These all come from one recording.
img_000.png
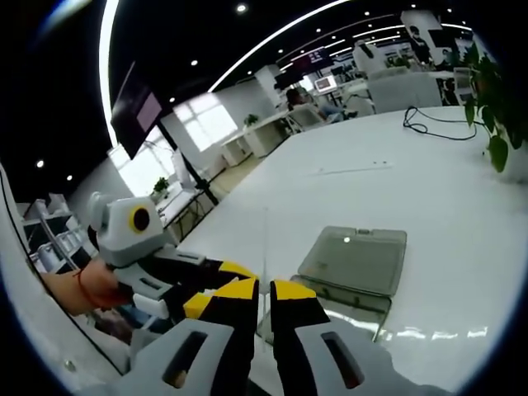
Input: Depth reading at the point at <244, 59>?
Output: Measured from the camera, the point at <244, 59> is 3.70 m away.
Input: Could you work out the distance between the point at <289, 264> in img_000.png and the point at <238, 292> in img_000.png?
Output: A straight line from the point at <289, 264> in img_000.png to the point at <238, 292> in img_000.png would be 0.28 m long.
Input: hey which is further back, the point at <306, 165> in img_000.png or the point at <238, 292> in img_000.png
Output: Comparing how far the point at <306, 165> in img_000.png and the point at <238, 292> in img_000.png are from the camera, the farther is the point at <306, 165> in img_000.png.
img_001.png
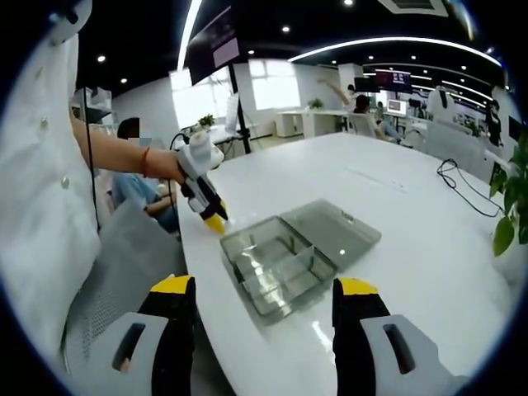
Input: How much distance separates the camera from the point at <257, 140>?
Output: The depth of the point at <257, 140> is 4.79 m.
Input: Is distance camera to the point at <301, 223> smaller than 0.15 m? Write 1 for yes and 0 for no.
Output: 0
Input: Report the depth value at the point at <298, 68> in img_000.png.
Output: The camera sees the point at <298, 68> in img_000.png at a depth of 2.08 m.
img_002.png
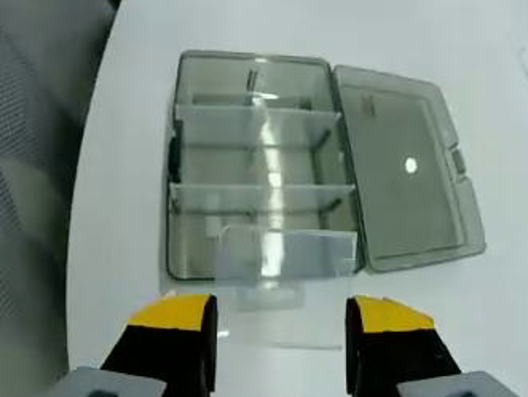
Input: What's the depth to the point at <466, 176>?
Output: The point at <466, 176> has a depth from the camera of 0.25 m.
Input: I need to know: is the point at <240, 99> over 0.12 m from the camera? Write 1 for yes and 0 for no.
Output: 1
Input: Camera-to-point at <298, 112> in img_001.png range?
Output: The point at <298, 112> in img_001.png appears at a camera distance of 4.06 m.
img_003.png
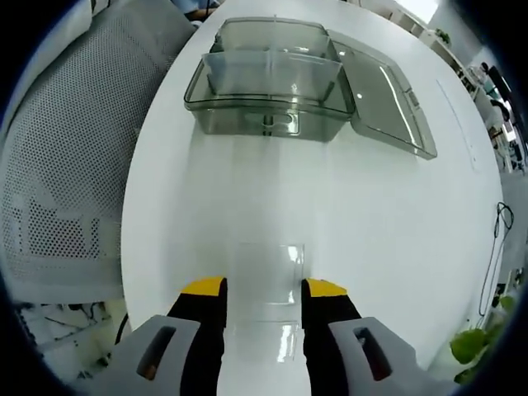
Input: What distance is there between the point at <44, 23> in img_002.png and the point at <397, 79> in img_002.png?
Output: Straight-line distance, the point at <44, 23> in img_002.png to the point at <397, 79> in img_002.png: 0.32 m.
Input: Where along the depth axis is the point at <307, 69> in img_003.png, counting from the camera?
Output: Seen from the camera, the point at <307, 69> in img_003.png lies at a depth of 0.11 m.
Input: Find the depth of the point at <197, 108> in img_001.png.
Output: The distance between the camera and the point at <197, 108> in img_001.png comes out to 4.08 m.
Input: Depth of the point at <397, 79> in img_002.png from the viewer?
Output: From the lens, the point at <397, 79> in img_002.png is about 0.27 m away.
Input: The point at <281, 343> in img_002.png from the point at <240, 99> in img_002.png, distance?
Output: In the real scene, the point at <281, 343> in img_002.png and the point at <240, 99> in img_002.png are separated by 0.19 m, point to point.
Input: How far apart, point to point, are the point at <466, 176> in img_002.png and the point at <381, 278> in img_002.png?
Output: distance from the point at <466, 176> in img_002.png to the point at <381, 278> in img_002.png is roughly 0.11 m
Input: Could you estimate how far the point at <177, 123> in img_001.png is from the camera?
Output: The distance from the camera to the point at <177, 123> in img_001.png is 4.03 m.
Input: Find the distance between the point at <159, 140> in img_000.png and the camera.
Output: The camera sees the point at <159, 140> in img_000.png at a depth of 4.05 m.
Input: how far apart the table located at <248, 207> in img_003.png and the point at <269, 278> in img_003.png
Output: The estimated distance from the point at <269, 278> in img_003.png to the table located at <248, 207> in img_003.png is 0.06 m.
